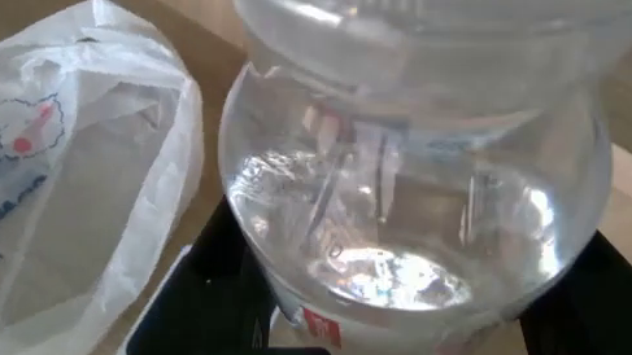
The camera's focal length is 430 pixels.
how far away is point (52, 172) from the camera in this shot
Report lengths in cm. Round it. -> Its depth is about 42 cm.
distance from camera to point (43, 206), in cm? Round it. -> Its depth is about 40 cm.
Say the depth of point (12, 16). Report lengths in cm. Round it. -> Estimated at 50 cm.
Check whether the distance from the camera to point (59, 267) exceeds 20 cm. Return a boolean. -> True
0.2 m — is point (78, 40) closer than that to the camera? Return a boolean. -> False
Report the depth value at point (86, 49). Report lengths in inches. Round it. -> Depth: 15 in.
